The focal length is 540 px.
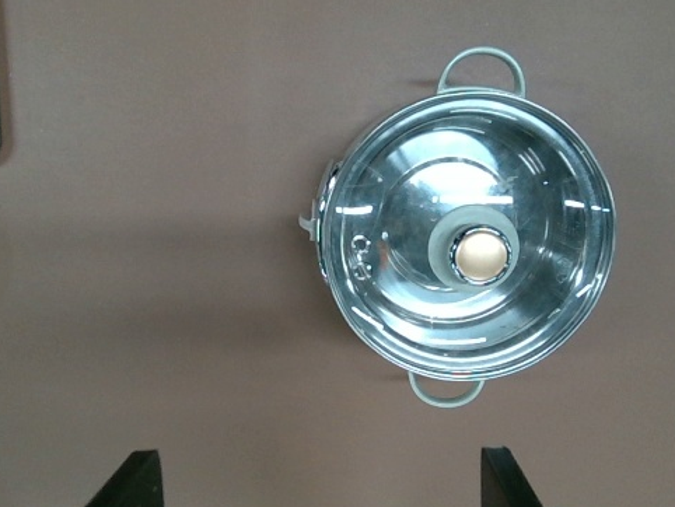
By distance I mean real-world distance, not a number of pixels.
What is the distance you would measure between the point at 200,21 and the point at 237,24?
3.6 cm

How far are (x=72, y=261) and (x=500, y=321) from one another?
45.1 centimetres

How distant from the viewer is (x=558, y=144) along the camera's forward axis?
1.423ft

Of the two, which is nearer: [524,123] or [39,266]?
[524,123]

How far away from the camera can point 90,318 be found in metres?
0.603

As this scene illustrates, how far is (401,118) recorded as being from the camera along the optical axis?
0.449 metres

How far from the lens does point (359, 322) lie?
45.9 cm

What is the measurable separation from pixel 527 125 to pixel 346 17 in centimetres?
21.7

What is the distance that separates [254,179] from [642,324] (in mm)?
446

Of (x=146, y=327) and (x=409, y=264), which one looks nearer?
(x=409, y=264)

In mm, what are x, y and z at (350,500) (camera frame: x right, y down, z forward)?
(16, 289, 628)

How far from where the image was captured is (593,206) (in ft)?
1.441

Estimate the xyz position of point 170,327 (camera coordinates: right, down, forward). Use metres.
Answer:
(-0.183, 0.081, 0.600)

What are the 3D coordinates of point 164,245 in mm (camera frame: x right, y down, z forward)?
(-184, -8, 584)

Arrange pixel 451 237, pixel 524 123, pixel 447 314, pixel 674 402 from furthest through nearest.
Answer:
1. pixel 674 402
2. pixel 447 314
3. pixel 524 123
4. pixel 451 237

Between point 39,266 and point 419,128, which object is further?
point 39,266

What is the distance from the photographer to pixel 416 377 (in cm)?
59.9

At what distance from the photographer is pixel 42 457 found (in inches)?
25.05

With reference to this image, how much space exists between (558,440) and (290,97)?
0.479 meters

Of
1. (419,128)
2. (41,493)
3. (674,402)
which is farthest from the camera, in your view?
(41,493)

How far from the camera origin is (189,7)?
0.539m

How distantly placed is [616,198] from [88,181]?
1.810 feet

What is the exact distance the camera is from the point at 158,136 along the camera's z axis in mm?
563
